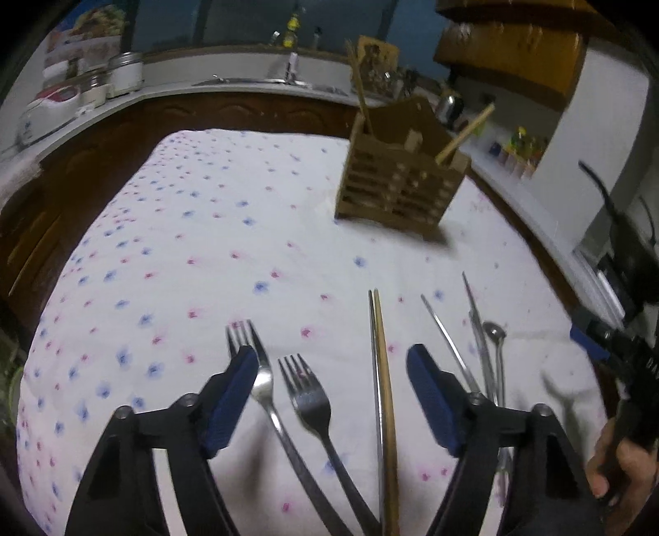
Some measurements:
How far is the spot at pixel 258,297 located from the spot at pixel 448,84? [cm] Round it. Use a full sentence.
A straight line from the spot at pixel 258,297 to the spot at pixel 448,84 would be 218 centimeters long.
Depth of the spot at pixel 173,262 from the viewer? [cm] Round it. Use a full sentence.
In this image, the depth of the spot at pixel 173,262 is roughly 22 centimeters.
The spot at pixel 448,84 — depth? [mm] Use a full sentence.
The estimated depth of the spot at pixel 448,84 from the camera is 1384 millimeters.
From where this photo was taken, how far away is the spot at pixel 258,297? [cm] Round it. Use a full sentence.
Seen from the camera, the spot at pixel 258,297 lies at a depth of 22 centimeters.
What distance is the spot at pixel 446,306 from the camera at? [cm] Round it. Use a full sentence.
The estimated depth of the spot at pixel 446,306 from the camera is 27 centimeters.
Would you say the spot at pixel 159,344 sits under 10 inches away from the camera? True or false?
true
